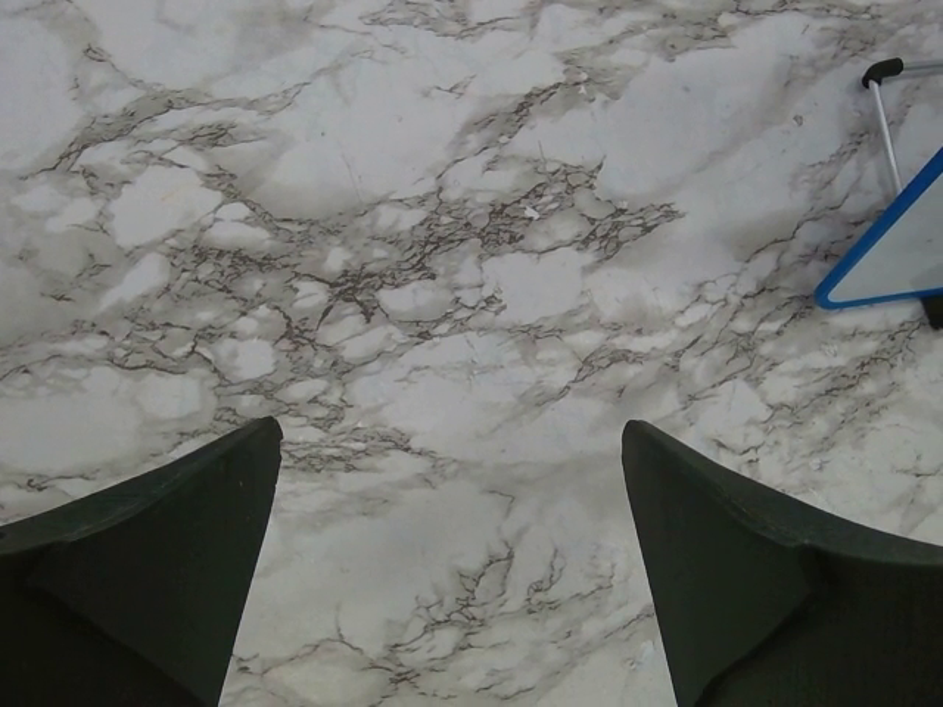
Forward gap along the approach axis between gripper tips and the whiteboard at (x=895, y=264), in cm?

approx. 14.4 cm

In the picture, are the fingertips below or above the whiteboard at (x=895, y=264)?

below

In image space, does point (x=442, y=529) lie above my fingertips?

no

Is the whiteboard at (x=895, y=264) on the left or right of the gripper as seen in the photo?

right

